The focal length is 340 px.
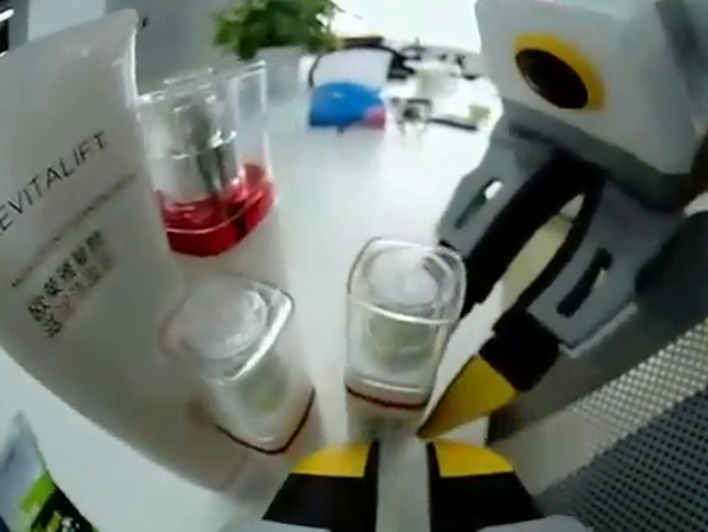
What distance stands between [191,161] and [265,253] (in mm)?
39

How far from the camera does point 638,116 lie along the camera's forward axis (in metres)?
0.055

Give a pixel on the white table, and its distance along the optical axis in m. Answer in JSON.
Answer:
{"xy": [327, 208], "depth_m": 0.332}

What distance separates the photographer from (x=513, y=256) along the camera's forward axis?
13.0 centimetres

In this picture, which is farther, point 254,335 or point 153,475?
point 153,475

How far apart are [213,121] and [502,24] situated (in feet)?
0.271

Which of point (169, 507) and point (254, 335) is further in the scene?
point (169, 507)

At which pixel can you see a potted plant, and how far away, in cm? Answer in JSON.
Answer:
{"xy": [277, 18], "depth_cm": 63.5}

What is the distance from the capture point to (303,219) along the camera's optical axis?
31.7 cm

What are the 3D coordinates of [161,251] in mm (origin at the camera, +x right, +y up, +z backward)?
(-46, 4, -71)

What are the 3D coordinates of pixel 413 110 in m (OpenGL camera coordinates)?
(0.096, 0.271, -0.534)

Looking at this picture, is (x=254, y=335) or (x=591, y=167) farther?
(x=591, y=167)

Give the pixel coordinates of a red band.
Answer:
(219, 218)

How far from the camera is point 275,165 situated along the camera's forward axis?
0.413 m

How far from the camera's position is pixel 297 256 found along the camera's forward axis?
0.275 m

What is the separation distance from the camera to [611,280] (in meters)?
0.083

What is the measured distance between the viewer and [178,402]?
0.258 feet

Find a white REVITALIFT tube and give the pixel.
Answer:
(42, 226)

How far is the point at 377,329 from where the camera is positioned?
7.6 cm

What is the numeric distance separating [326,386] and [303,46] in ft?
2.758

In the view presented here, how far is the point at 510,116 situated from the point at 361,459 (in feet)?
0.435
